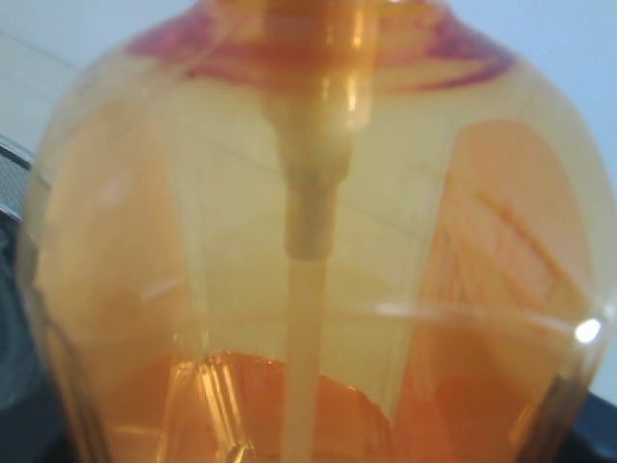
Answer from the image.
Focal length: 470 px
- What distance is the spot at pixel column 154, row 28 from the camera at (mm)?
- around 372 mm
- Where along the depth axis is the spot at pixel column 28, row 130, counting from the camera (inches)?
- around 12.8 in
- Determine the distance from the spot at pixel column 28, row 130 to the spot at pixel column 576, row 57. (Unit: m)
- around 0.375 m
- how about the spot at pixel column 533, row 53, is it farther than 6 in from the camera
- yes
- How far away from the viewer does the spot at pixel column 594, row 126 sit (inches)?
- around 13.8 in
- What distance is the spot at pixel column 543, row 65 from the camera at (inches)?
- around 13.1 in
